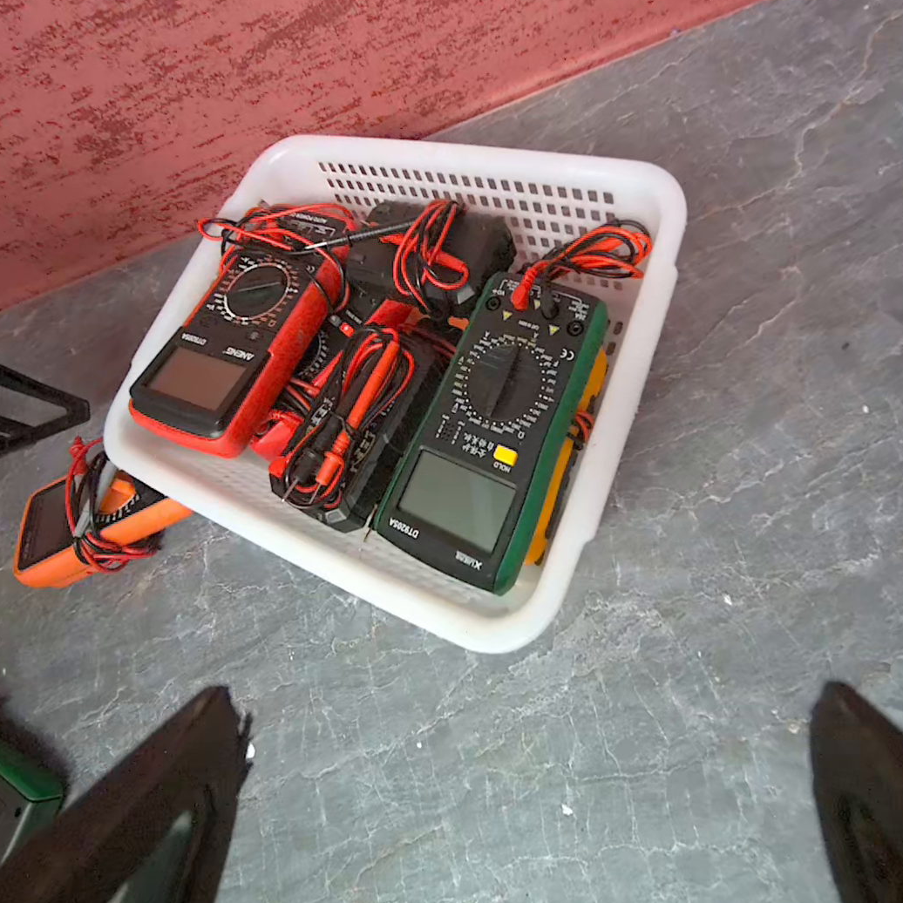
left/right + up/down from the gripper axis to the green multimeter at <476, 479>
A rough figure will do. left by 2 centimetres / down by 10 centimetres
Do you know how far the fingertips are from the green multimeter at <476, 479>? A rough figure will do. 23 centimetres
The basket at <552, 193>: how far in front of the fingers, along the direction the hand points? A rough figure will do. 33 centimetres
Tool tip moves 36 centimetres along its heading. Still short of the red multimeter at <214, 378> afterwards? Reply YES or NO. NO
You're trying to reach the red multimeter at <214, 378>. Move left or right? left
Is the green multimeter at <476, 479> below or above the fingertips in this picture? above
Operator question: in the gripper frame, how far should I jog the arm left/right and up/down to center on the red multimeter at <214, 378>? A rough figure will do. left by 20 centimetres / down by 8 centimetres
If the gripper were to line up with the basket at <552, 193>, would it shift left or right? right
